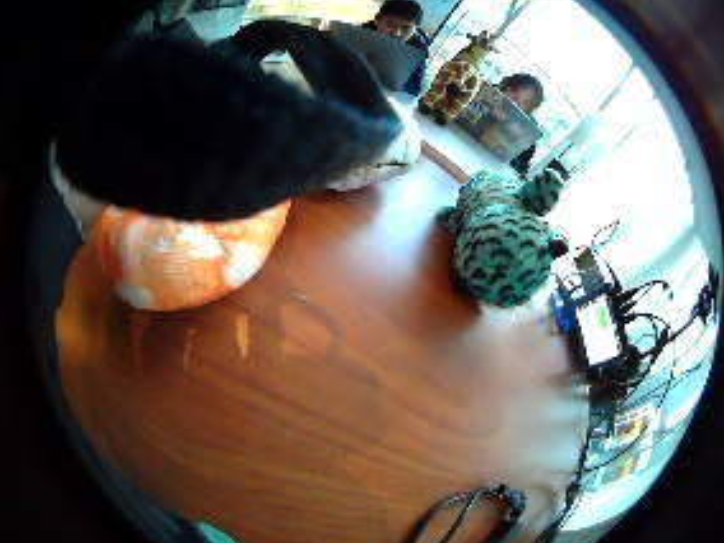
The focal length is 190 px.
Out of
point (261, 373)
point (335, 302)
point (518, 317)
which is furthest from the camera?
point (518, 317)

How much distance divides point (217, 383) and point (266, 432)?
0.030 meters

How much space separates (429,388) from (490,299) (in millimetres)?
81

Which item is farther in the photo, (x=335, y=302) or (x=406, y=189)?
(x=406, y=189)

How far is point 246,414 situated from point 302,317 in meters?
0.054

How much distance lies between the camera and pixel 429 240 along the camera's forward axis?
6.17 inches

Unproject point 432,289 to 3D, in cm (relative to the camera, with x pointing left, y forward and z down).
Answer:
(-5.1, 13.4, 1.3)

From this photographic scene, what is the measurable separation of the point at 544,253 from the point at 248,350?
0.599ft

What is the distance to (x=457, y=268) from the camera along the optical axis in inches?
5.37

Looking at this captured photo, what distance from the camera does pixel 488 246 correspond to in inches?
4.37

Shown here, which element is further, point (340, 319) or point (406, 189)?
point (406, 189)

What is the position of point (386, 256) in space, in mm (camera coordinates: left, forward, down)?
(-17, 131, -11)

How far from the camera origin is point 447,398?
100 mm

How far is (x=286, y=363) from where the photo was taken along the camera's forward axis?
0.267 ft

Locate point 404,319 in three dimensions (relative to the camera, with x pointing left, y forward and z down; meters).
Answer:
(-0.026, 0.114, 0.030)

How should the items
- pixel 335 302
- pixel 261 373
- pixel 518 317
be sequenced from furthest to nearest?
pixel 518 317 > pixel 335 302 > pixel 261 373

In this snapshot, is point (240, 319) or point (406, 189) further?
point (406, 189)

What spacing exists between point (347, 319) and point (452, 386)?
0.082 m

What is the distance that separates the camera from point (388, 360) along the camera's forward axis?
10.0 centimetres

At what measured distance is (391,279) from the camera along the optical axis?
4.89 inches

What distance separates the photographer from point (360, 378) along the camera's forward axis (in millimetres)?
90

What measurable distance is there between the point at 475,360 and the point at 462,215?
0.125m

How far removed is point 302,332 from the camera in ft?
0.297
